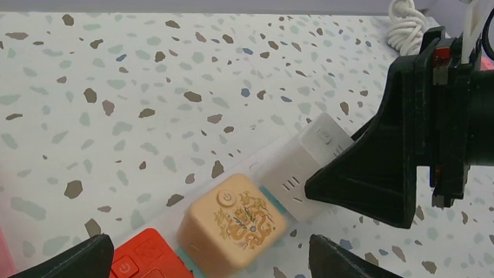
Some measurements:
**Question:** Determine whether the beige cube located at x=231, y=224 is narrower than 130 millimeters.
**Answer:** Yes

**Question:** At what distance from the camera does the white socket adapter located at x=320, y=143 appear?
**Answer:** Around 263 millimeters

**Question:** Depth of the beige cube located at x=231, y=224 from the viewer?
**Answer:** Around 230 millimeters

